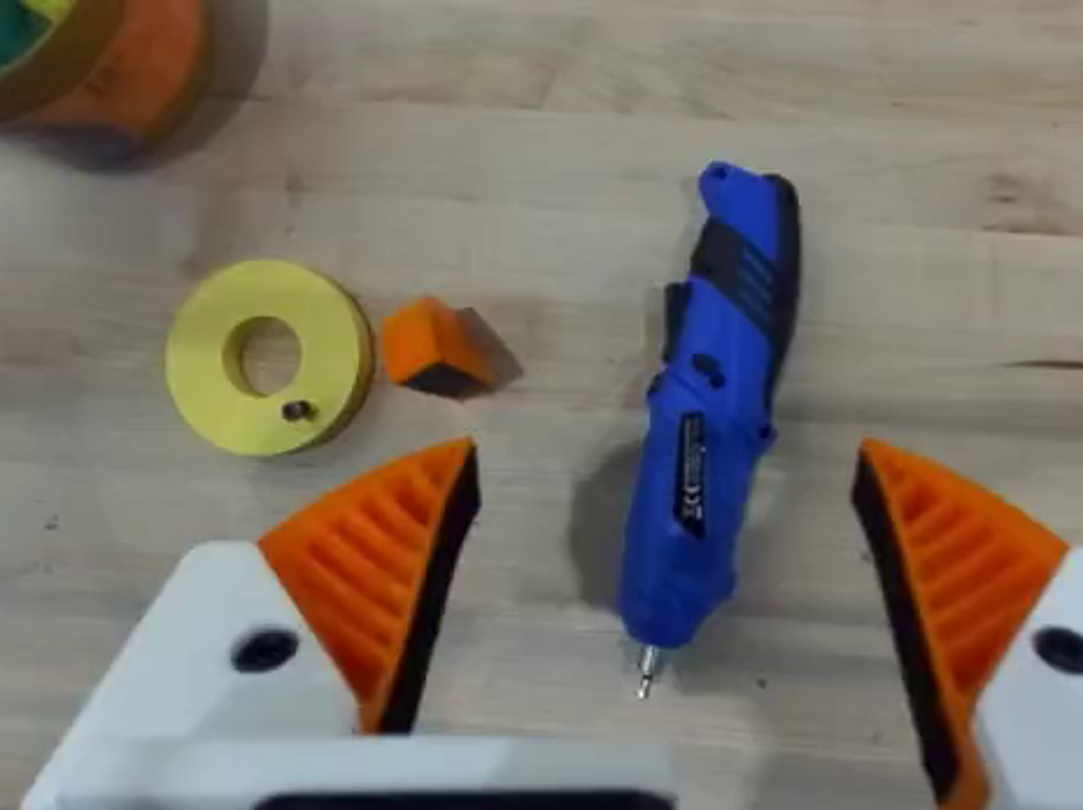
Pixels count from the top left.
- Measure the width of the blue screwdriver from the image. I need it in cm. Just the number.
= 5.3
